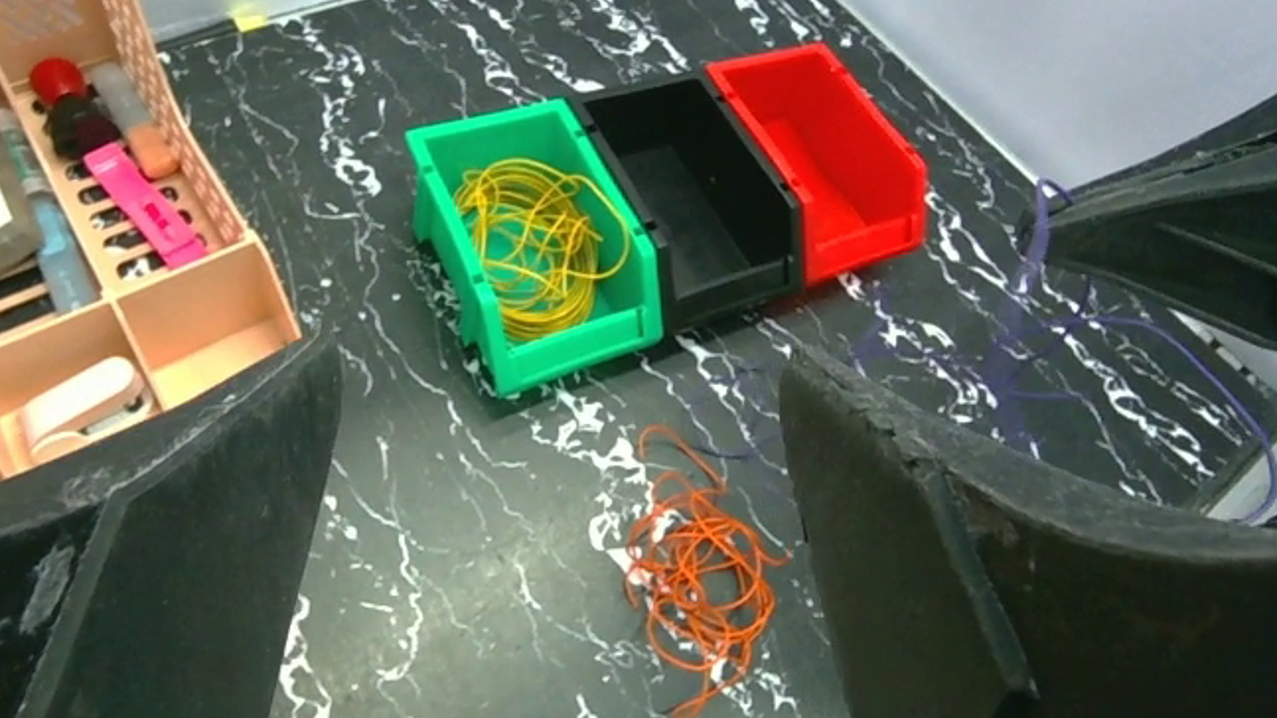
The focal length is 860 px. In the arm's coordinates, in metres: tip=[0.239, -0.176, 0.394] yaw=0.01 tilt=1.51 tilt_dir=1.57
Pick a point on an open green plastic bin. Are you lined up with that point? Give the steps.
Open green plastic bin: pixel (441, 217)
Where the gripper would land if lowered vertically: (420, 701)
Gap right in the picture ≈ -0.018 m (measured in the arm's xy plane; from this camera angle, the point appears right of the landing spot)
Gap up in the picture ≈ 0.263 m
Picture right, in the arm's axes = (cos(yaw), sin(yaw)) = (cos(0.01), sin(0.01)) = (1.000, 0.010)
Picture up, in the arm's axes = (-sin(yaw), cos(yaw)) = (-0.010, 1.000)
Move = gap right × picture right + gap up × picture up = -0.018 × (1.000, 0.010) + 0.263 × (-0.010, 1.000) = (-0.021, 0.263) m
Goal = tip + move = (0.239, -0.176) + (-0.021, 0.263) = (0.218, 0.087) m
Length of the move = √((-0.021)² + 0.263²) = 0.264 m
Lined up (within 0.02 m)? 0.264 ≥ 0.02, so no
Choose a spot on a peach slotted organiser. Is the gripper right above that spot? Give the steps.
Peach slotted organiser: pixel (210, 306)
Where the gripper would land if lowered vertically: (420, 701)
Gap right in the picture ≈ -0.147 m
Gap up in the picture ≈ 0.197 m
Picture right, in the arm's axes = (cos(yaw), sin(yaw)) = (cos(0.01), sin(0.01)) = (1.000, 0.010)
Picture up, in the arm's axes = (-sin(yaw), cos(yaw)) = (-0.010, 1.000)
Move = gap right × picture right + gap up × picture up = -0.147 × (1.000, 0.010) + 0.197 × (-0.010, 1.000) = (-0.149, 0.196) m
Goal = tip + move = (0.239, -0.176) + (-0.149, 0.196) = (0.090, 0.020) m
Length of the move = √((-0.149)² + 0.196²) = 0.246 m
Lined up (within 0.02 m)? 0.246 ≥ 0.02, so no
